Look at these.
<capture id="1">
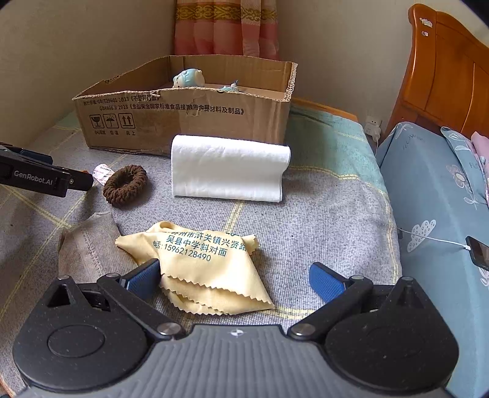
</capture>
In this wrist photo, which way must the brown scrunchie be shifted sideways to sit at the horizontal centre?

right

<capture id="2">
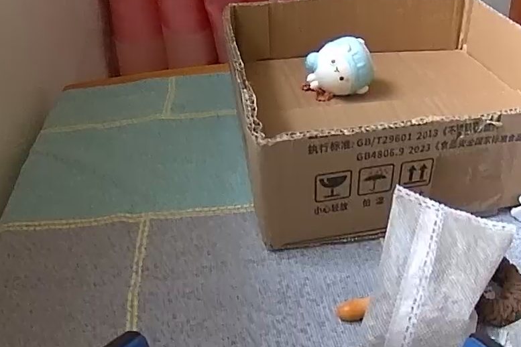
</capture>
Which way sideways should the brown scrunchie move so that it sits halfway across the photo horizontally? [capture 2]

left

